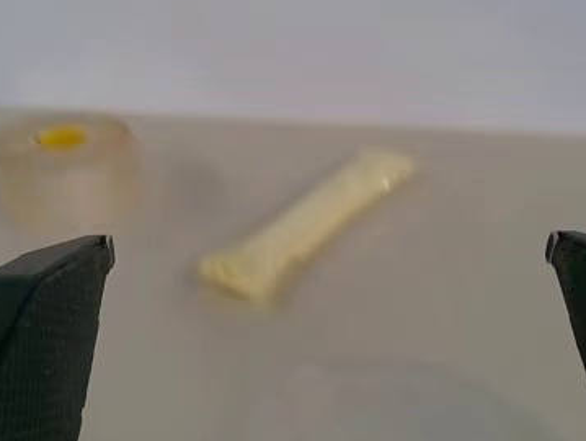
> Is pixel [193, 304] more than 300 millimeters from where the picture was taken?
Yes
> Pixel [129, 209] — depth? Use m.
Roughly 0.471 meters
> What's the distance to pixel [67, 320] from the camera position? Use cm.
Roughly 8.1 centimeters
